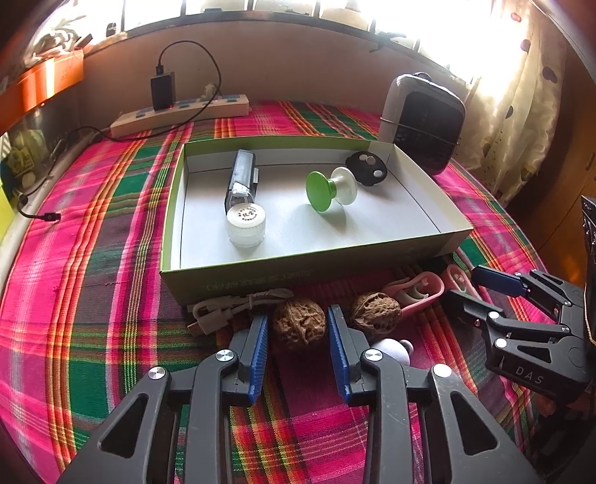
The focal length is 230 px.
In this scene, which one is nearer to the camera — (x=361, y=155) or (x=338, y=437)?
(x=338, y=437)

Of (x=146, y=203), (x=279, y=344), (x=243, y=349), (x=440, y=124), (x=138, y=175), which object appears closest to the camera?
(x=243, y=349)

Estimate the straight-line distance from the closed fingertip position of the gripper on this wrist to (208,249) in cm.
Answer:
7.4

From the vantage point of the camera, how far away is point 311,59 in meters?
0.36

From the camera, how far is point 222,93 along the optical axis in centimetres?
37.7

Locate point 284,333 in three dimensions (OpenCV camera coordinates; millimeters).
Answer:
(-6, 39, 106)

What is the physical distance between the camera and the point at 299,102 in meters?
0.44

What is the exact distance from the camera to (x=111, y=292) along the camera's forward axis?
11.7cm

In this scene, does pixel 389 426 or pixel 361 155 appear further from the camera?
pixel 361 155

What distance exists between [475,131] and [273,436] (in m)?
0.86

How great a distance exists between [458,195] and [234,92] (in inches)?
18.26

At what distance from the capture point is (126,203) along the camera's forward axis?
0.17m

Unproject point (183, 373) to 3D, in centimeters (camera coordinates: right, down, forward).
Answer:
(-4.4, 4.6, 7.1)

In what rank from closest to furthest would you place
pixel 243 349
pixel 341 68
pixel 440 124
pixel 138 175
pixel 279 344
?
pixel 243 349 < pixel 279 344 < pixel 138 175 < pixel 440 124 < pixel 341 68

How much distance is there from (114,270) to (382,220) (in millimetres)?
226

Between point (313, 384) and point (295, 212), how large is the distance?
0.428 feet

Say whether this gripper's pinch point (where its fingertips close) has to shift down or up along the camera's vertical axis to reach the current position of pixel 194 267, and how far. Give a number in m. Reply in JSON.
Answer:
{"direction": "up", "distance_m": 0.028}

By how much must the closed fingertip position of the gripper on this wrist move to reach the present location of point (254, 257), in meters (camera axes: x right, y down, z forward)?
(-0.028, -0.032, 0.021)

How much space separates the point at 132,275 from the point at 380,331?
6.36 inches

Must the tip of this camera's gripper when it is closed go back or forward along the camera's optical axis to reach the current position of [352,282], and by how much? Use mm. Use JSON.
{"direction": "forward", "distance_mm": 21}

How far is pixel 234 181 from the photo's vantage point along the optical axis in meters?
0.16

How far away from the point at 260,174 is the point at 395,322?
17.5 centimetres

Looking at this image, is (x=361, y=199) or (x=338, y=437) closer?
(x=338, y=437)

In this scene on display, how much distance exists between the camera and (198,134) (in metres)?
0.27

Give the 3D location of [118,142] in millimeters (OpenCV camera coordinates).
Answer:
(-295, -182, 258)

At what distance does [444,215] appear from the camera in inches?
7.65

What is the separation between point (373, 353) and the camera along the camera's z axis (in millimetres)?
78
